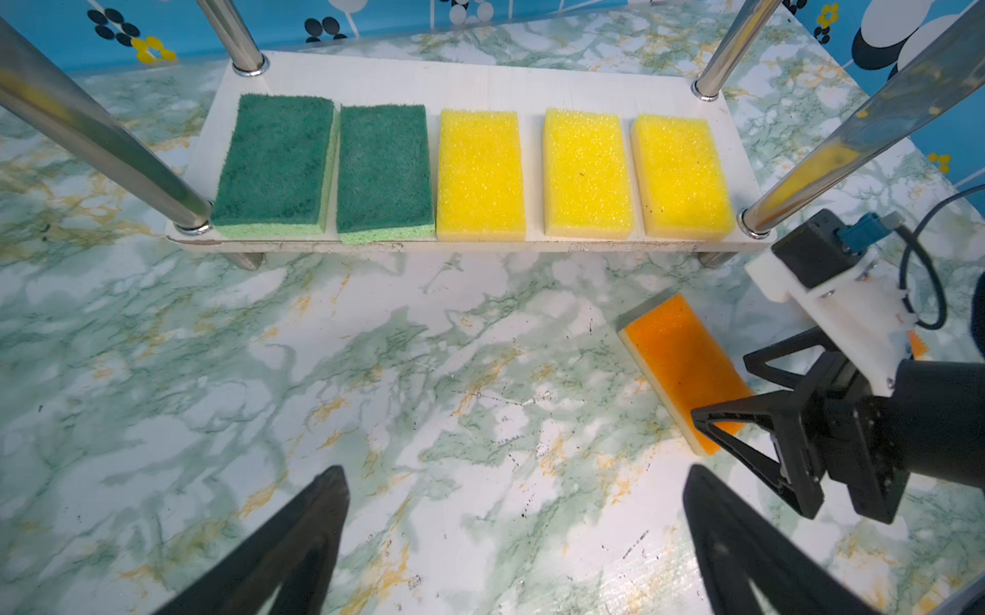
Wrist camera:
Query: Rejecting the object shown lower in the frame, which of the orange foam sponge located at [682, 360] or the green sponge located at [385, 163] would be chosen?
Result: The green sponge.
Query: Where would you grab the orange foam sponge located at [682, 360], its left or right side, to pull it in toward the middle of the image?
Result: Left.
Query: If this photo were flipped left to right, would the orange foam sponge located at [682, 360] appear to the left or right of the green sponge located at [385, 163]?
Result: Left.
